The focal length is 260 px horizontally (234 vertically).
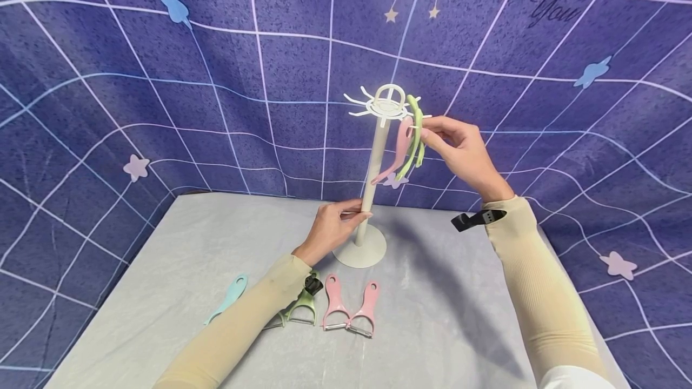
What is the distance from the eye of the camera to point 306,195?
691 millimetres

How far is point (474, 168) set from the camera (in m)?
0.355

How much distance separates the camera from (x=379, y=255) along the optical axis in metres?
0.610

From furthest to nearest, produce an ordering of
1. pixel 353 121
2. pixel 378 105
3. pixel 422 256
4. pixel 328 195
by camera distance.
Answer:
pixel 328 195
pixel 422 256
pixel 353 121
pixel 378 105

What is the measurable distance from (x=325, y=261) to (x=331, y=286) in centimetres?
6.5

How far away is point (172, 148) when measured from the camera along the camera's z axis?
1.921 feet

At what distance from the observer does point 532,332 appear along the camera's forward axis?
0.350m

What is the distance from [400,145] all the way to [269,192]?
0.469 metres

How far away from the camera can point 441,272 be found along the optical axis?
0.597 meters

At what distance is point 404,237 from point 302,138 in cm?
36.1

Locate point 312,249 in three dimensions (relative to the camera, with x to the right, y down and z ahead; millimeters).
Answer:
(-69, 105, 442)

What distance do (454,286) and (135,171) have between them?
2.498 ft

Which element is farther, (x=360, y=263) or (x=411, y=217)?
(x=411, y=217)

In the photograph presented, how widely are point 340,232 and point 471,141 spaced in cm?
26.8

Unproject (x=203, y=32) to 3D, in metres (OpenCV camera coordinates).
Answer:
(-0.212, -0.254, 0.365)

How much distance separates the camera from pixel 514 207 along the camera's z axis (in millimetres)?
352

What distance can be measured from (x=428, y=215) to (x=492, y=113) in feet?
1.164

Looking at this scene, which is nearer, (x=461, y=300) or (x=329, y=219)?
(x=329, y=219)

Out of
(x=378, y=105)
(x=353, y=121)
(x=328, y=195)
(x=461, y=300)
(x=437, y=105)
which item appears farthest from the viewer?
(x=328, y=195)

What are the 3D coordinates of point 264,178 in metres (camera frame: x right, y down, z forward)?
(-0.221, -0.044, 0.644)

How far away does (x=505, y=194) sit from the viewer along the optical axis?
0.360 m

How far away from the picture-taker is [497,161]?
0.526 meters

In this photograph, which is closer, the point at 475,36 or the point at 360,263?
the point at 475,36
